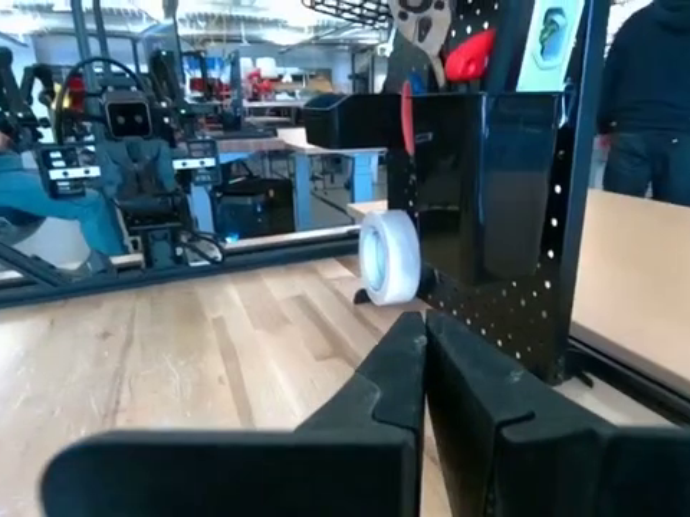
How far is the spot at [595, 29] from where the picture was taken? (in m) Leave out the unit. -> 0.286
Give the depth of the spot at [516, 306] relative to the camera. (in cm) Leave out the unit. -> 40.3
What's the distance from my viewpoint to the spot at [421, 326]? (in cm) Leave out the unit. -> 9.4
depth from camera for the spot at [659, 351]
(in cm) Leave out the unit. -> 44.6
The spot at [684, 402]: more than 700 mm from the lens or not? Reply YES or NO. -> NO
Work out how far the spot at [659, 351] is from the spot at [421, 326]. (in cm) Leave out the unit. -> 46.9
